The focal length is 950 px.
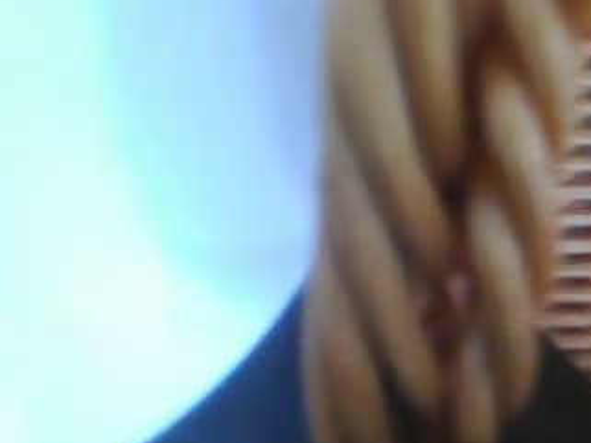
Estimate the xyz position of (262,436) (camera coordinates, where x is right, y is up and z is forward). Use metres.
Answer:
(-0.002, -0.017, 0.079)

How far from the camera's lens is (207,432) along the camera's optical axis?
8.0 cm

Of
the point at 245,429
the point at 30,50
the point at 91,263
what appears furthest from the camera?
the point at 91,263

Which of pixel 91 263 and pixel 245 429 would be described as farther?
pixel 91 263

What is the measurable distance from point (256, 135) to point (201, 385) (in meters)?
0.06

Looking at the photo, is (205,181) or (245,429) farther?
(205,181)

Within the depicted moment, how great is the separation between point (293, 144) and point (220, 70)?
1.9 cm

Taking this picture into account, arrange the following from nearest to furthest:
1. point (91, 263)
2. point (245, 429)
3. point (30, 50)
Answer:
1. point (245, 429)
2. point (30, 50)
3. point (91, 263)

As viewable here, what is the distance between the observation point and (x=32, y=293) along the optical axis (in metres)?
0.17

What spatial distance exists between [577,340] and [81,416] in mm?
95

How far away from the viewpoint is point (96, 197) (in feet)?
0.55

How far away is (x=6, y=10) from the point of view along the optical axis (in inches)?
5.78

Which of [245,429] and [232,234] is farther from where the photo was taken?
[232,234]

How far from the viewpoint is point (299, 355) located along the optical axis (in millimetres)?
94

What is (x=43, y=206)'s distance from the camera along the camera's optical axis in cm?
16.6

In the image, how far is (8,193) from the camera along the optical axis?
0.537ft

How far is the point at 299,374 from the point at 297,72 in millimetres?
79

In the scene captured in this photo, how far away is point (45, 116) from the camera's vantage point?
6.19 inches

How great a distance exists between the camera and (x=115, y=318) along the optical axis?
0.18 meters

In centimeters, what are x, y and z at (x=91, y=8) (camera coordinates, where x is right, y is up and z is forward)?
(-3.1, 3.3, 14.9)

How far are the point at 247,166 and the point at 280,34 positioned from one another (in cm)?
2.5

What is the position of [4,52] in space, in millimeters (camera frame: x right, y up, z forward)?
(-44, 26, 150)
